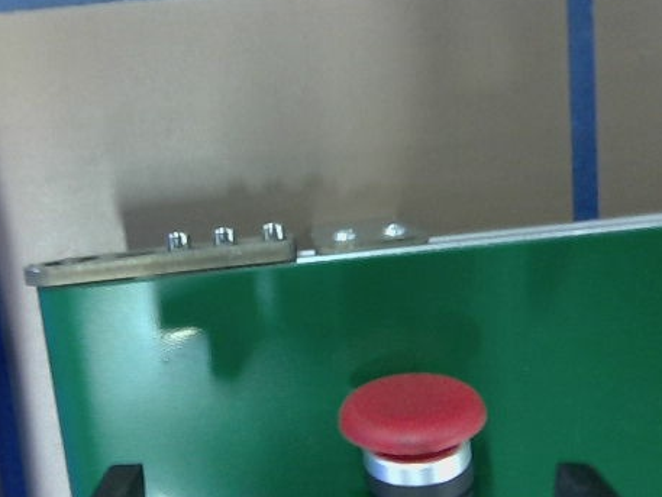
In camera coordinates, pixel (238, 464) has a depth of 8.1 in.
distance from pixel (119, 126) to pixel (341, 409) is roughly 5.4 in
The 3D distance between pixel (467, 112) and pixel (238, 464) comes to 6.0 in.
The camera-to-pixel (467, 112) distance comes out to 10.2 in.
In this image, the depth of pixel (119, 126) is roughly 10.1 in.
